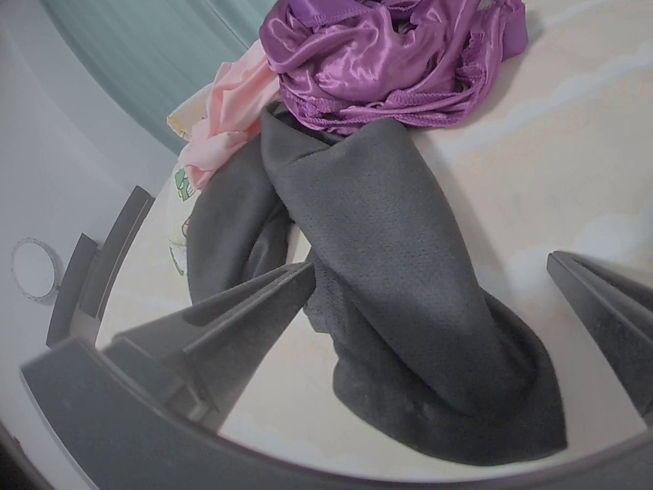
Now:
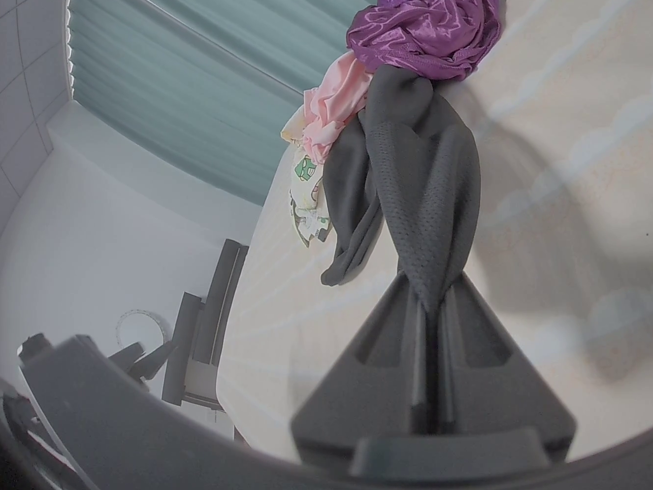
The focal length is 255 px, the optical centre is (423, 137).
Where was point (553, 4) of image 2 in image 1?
[649, 79]
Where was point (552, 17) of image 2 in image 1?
[651, 107]
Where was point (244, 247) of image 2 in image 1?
[153, 201]
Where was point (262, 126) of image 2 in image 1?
[203, 75]
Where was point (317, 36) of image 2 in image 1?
out of view
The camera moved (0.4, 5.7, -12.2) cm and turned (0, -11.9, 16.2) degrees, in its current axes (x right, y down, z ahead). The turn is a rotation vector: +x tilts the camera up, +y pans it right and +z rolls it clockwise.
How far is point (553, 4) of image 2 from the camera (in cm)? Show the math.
Same point in image 1: (649, 79)
Lens distortion: too large to triangulate
Depth by eye ~ 20.0 cm
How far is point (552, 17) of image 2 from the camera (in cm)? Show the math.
Same point in image 1: (651, 107)
Lens distortion: too large to triangulate
Depth by eye ~ 19.3 cm
